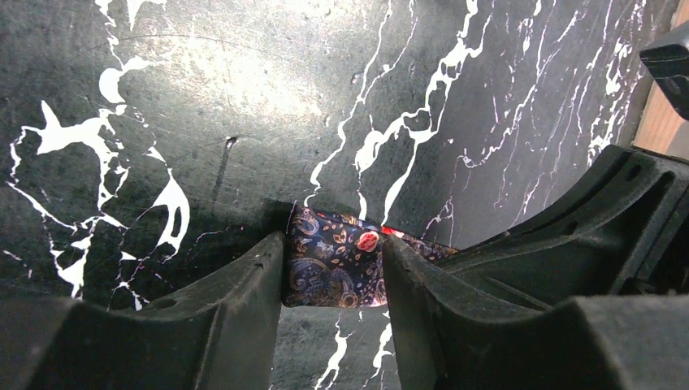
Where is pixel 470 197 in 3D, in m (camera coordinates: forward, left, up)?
(0.217, -0.082, 0.001)

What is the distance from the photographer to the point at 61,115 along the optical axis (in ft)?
0.33

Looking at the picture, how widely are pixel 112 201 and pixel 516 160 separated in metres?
0.23

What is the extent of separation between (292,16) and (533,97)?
17.6 cm

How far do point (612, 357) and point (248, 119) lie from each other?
123 mm

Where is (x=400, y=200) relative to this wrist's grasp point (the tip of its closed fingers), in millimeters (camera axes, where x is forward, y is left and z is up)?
(35, -35, 17)

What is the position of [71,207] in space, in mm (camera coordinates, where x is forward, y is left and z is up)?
(107, 82, -3)

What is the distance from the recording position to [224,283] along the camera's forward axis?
89mm

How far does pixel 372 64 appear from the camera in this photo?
0.15 m

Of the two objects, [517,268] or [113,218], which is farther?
[517,268]

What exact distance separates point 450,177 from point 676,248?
10.0cm

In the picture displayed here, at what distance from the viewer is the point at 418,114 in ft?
0.58

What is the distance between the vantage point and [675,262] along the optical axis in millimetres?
139

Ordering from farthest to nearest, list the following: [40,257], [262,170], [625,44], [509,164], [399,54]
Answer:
[625,44]
[509,164]
[399,54]
[262,170]
[40,257]

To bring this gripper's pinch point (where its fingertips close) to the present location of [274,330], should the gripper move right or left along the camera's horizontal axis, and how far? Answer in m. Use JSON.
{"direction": "left", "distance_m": 0.020}

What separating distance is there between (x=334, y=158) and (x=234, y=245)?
0.06 m

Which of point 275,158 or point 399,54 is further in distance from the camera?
point 399,54

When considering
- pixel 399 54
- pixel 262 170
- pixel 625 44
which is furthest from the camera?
pixel 625 44

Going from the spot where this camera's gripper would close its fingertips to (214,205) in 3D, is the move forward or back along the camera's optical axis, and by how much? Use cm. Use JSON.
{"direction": "back", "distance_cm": 1.8}

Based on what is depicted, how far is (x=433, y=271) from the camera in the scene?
9.9 centimetres

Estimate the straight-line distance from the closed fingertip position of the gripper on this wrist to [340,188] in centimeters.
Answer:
2.6

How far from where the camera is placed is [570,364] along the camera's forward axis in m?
0.04

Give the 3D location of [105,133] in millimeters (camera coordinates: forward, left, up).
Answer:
(107, 72, 20)

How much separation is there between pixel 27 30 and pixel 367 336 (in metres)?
0.19

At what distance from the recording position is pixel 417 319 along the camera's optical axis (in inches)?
3.36

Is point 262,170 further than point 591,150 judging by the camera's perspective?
No

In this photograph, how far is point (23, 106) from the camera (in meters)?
0.10
